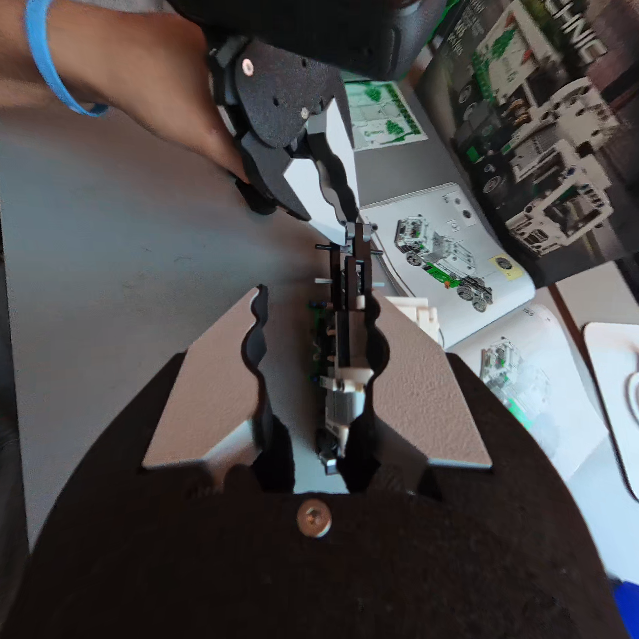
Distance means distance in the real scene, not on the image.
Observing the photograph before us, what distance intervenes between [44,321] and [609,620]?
315 millimetres

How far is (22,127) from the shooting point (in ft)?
0.84

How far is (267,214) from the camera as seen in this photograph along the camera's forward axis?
1.003 feet

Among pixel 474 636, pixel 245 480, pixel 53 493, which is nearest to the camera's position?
pixel 474 636

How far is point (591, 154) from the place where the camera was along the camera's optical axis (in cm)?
29.3

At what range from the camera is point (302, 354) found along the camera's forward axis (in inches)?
10.76

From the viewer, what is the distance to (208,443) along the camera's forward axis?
6.5 centimetres

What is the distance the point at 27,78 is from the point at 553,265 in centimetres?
50.3

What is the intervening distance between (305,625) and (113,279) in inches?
10.98

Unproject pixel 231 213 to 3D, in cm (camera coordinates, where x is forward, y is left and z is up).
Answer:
(29.4, 9.1, 10.8)

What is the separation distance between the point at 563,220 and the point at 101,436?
0.45 metres

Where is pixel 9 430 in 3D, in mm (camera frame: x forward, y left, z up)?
(307, 334, -121)

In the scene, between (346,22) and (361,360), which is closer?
(346,22)

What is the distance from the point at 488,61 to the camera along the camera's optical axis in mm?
349

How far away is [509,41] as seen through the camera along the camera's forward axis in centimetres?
32.4

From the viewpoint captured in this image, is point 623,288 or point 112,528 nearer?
point 112,528

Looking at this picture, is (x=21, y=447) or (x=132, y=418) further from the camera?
(x=21, y=447)

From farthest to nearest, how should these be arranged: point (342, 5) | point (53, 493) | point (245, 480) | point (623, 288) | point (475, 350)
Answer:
point (623, 288) > point (475, 350) > point (53, 493) > point (342, 5) > point (245, 480)

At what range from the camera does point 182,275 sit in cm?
26.2

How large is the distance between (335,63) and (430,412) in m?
0.13

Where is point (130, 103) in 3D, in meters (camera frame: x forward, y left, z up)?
(0.165, 0.109, 0.124)

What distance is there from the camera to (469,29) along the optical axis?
0.35 meters
